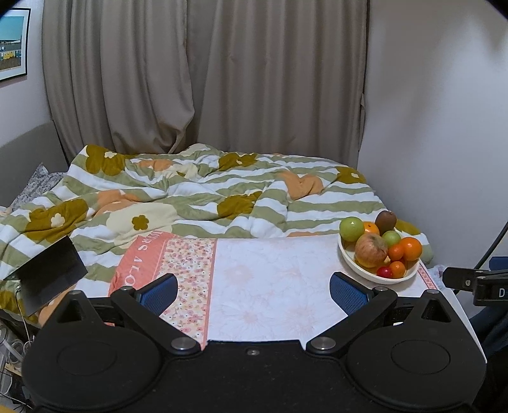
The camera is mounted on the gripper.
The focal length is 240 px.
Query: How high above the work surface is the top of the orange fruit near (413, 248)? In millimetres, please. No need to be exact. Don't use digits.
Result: Sixty-eight millimetres.
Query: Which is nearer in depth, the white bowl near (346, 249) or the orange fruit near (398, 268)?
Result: The orange fruit.
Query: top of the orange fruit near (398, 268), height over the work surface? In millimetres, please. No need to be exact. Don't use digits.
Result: Thirty-nine millimetres.
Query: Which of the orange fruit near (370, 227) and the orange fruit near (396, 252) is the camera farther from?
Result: The orange fruit near (370, 227).
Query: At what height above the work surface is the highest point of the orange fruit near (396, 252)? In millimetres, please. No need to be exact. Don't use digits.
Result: Fifty-seven millimetres.
